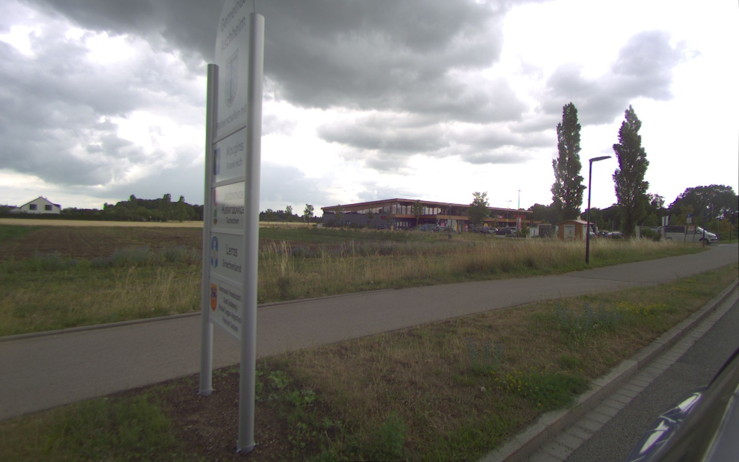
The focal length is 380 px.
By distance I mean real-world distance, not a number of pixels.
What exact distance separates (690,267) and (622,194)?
35611mm

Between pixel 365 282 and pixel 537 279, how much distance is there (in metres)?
4.98

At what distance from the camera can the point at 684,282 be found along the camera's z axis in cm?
969

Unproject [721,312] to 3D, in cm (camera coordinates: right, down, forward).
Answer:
(637, 147, 681)

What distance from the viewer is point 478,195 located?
202 feet

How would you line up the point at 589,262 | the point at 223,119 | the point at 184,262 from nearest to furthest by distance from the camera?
the point at 223,119, the point at 589,262, the point at 184,262

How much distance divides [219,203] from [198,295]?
19.1ft

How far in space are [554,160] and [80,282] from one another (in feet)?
175

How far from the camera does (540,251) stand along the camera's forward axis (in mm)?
13776

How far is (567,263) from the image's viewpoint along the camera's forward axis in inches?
547

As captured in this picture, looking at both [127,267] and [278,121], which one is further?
[127,267]

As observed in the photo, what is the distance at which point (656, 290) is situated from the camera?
823 centimetres

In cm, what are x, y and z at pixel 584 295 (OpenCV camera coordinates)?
(420, 128, 731)

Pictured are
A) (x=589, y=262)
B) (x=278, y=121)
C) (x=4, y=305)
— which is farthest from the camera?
(x=589, y=262)

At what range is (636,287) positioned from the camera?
8569 mm

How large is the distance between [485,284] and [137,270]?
37.8 ft

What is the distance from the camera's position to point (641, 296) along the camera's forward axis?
7514 millimetres

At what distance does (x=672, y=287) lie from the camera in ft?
28.6

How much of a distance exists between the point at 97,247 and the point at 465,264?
76.6ft

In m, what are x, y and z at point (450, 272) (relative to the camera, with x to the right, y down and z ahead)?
(2.39, 1.24, 10.67)

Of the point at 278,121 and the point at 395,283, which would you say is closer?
the point at 278,121

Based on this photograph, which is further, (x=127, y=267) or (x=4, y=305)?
(x=127, y=267)

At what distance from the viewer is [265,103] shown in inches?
90.1
